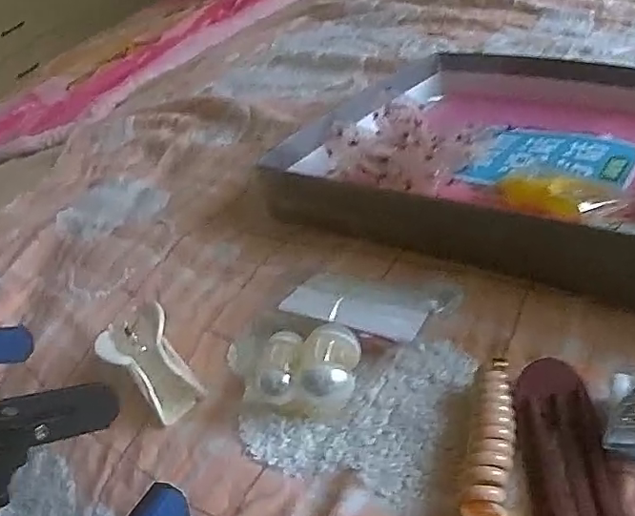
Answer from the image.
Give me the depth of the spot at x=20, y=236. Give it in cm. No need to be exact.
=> 51
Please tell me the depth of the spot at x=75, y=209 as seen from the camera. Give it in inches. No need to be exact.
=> 20
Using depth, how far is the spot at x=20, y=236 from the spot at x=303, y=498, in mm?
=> 417
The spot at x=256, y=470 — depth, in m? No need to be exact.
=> 0.24
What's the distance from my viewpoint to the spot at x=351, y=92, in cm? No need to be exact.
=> 54
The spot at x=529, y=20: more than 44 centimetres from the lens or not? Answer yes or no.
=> Yes
